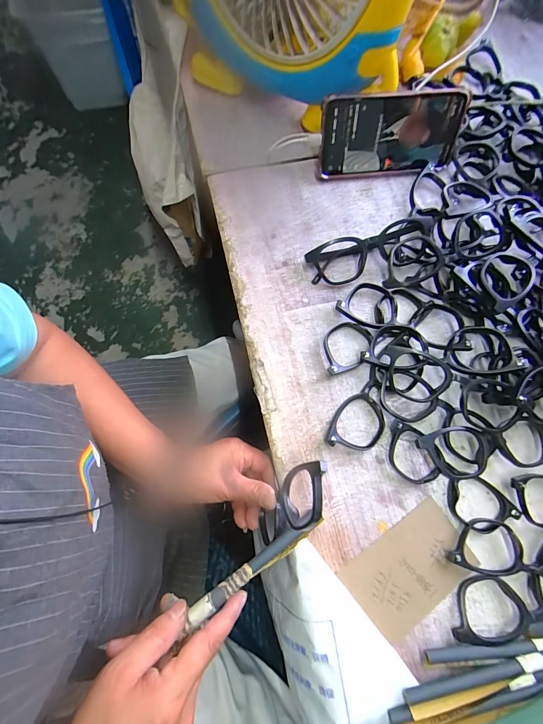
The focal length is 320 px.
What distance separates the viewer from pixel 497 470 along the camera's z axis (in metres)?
0.323

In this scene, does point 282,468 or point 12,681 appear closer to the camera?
point 12,681

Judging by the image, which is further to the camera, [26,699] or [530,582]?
[530,582]

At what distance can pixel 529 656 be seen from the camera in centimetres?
26.9

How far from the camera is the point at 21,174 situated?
1.184m

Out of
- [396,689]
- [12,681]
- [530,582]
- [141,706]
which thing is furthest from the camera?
[530,582]

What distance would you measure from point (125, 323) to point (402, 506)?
1.036 metres

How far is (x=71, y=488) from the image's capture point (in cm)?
21.3

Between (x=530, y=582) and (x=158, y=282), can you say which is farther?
(x=158, y=282)

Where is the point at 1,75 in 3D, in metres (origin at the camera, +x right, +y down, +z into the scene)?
(-1.033, -1.097, 1.244)

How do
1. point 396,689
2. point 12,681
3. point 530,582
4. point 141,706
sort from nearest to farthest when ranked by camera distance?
point 12,681, point 141,706, point 396,689, point 530,582

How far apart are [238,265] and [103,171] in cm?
119.3

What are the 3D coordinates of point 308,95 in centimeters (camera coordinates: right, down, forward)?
(4.5, -31.9, 38.9)

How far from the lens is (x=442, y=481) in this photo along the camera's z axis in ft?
1.042

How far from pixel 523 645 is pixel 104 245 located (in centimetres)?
135.8

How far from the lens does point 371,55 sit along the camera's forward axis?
0.326m

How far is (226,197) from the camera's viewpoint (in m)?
0.383

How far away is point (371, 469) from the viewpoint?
31.6 cm

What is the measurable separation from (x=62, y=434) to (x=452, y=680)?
1.178 ft

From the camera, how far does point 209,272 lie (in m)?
1.190

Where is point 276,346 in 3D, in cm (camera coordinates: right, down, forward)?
(0.5, -1.6, 34.1)

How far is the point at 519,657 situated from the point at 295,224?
17.96 inches

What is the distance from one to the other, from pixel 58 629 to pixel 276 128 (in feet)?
1.710
